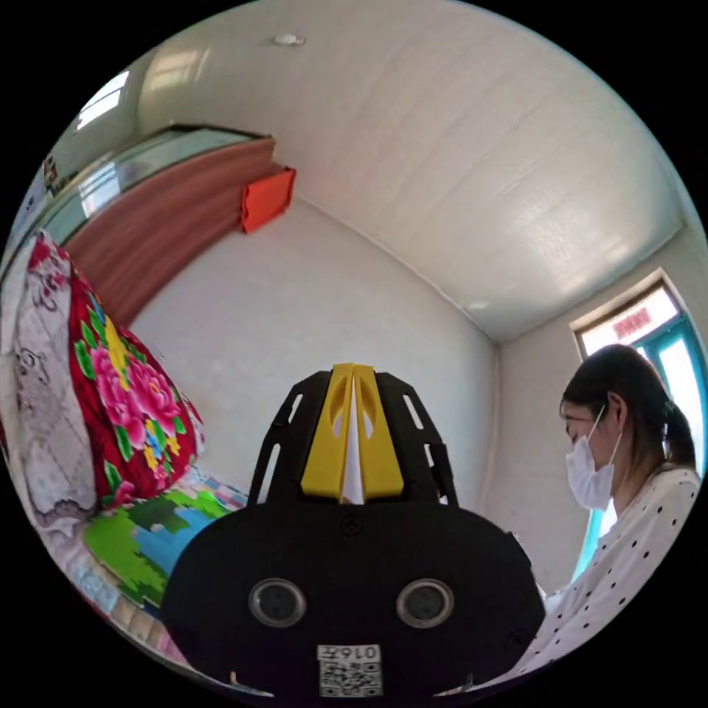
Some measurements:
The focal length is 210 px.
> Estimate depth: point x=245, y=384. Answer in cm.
approximately 118 centimeters
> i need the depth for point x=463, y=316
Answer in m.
approximately 2.36 meters
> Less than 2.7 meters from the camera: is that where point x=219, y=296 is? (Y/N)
Y
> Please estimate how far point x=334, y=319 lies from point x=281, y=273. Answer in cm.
approximately 58 centimeters
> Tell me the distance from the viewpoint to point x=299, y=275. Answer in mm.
approximately 1597 millimeters
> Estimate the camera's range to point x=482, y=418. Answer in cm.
approximately 205 centimeters
